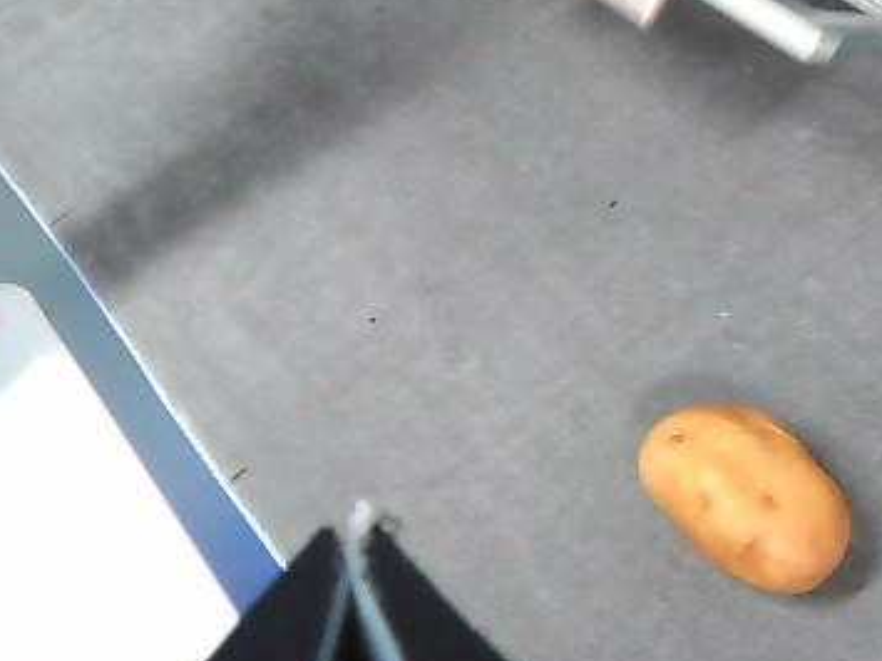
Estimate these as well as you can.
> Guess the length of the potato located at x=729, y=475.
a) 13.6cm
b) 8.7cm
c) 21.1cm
b
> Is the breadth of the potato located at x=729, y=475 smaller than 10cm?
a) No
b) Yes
b
